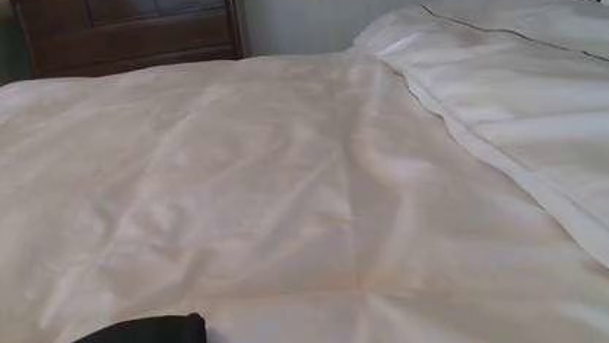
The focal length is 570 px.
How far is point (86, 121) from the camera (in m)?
1.028
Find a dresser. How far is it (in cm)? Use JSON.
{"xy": [119, 22], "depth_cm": 293.7}
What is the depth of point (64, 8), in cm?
292.2
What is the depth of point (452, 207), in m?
0.523
